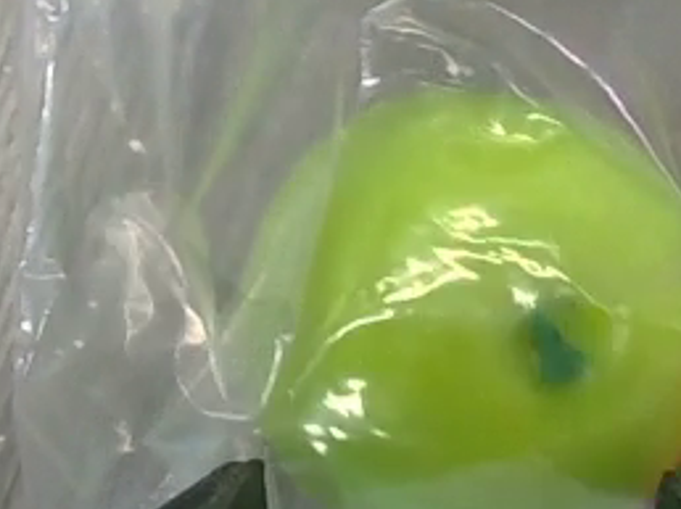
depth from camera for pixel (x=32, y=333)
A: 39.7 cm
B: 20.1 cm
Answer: B
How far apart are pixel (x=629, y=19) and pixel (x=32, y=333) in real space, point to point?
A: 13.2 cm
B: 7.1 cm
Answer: A
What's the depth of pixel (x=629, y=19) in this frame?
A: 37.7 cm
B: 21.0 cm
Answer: B
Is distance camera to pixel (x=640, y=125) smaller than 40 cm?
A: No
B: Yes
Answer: B
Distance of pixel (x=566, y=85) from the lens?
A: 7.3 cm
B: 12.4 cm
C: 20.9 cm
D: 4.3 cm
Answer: C
